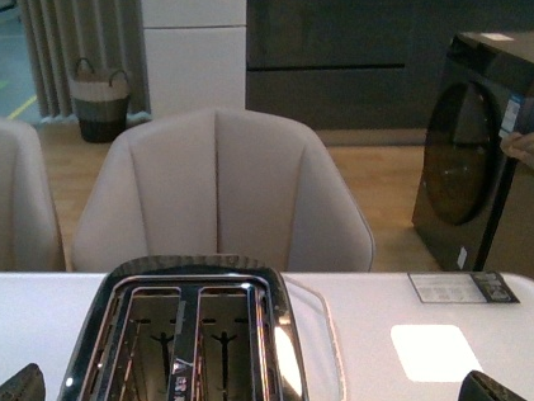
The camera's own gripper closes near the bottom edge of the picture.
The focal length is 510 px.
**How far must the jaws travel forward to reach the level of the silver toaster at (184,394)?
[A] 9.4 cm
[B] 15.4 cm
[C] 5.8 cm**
[B]

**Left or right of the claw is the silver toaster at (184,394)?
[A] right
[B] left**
[B]

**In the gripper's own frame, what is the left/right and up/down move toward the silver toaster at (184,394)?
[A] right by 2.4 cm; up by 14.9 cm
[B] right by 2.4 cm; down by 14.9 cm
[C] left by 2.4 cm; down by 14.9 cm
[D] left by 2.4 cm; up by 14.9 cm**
[C]

